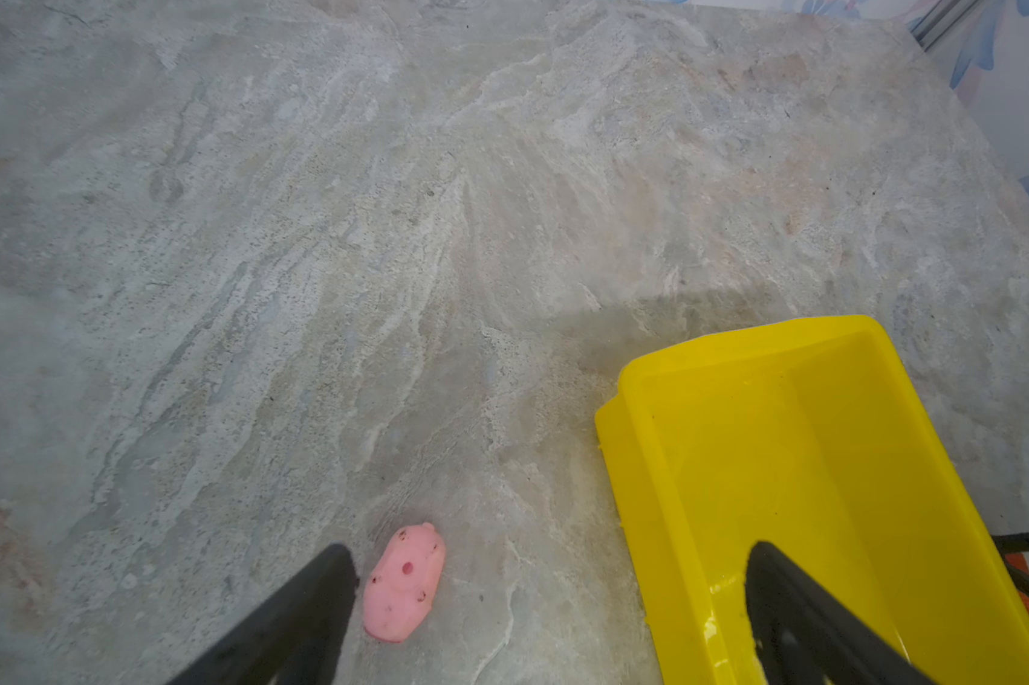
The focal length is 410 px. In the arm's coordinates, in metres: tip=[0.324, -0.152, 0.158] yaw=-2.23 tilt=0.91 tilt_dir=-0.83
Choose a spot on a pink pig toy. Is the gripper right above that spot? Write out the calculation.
Pink pig toy: pixel (404, 582)
Where the gripper would land: (493, 545)
Gap right in the image ≈ -0.042 m
Gap up in the image ≈ -0.012 m
Image right, in the arm's axes = (cos(yaw), sin(yaw)) = (cos(-2.23), sin(-2.23)) = (-0.612, -0.790)
Image up, in the arm's axes = (-sin(yaw), cos(yaw)) = (0.790, -0.612)
Move = gap right × image right + gap up × image up = -0.042 × (-0.612, -0.790) + (-0.012) × (0.790, -0.612) = (0.016, 0.041) m
Goal = tip + move = (0.324, -0.152) + (0.016, 0.041) = (0.340, -0.111) m
Distance to move = √(0.016² + 0.041²) = 0.044 m
Lined up (within 0.02 m)? 0.044 ≥ 0.02, so no
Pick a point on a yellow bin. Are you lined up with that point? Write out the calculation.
Yellow bin: pixel (796, 461)
Where the gripper would land: (493, 545)
Gap right in the image ≈ 0.201 m
Gap up in the image ≈ 0.044 m
Image right, in the arm's axes = (cos(yaw), sin(yaw)) = (cos(-2.23), sin(-2.23)) = (-0.612, -0.790)
Image up, in the arm's axes = (-sin(yaw), cos(yaw)) = (0.790, -0.612)
Move = gap right × image right + gap up × image up = 0.201 × (-0.612, -0.790) + 0.044 × (0.790, -0.612) = (-0.088, -0.186) m
Goal = tip + move = (0.324, -0.152) + (-0.088, -0.186) = (0.236, -0.338) m
Distance to move = √((-0.088)² + (-0.186)²) = 0.206 m
Lined up (within 0.02 m)? 0.206 ≥ 0.02, so no
